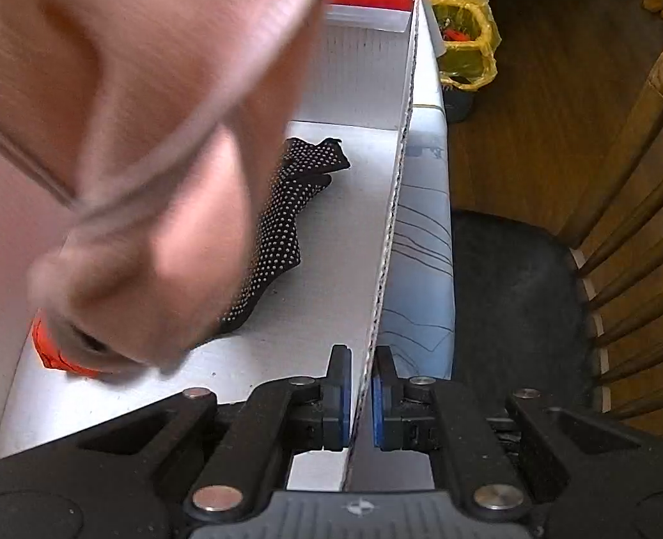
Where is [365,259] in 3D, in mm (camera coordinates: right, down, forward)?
(18, -5, 248)

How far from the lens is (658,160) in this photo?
121.1 cm

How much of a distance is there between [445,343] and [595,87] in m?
1.555

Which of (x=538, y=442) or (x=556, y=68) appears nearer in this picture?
(x=538, y=442)

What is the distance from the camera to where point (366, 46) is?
0.723ft

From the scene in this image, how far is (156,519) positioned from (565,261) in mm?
653

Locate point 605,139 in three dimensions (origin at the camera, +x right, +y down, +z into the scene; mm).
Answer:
(840, -394, 1251)

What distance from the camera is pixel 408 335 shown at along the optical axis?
0.233 metres

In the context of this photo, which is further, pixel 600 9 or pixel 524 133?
pixel 600 9

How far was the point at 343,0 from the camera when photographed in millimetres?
201

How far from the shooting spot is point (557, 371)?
53.3 centimetres

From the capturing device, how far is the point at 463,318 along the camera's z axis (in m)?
0.579

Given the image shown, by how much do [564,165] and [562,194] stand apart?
0.105 m

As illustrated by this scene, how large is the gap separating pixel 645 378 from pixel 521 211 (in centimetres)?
52.7

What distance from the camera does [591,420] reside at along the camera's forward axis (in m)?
0.077

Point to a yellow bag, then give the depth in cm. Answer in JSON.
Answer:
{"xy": [462, 27], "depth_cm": 115.6}

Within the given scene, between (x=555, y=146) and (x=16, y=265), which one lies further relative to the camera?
(x=555, y=146)

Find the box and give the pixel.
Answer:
(389,197)

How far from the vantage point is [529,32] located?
4.935 ft
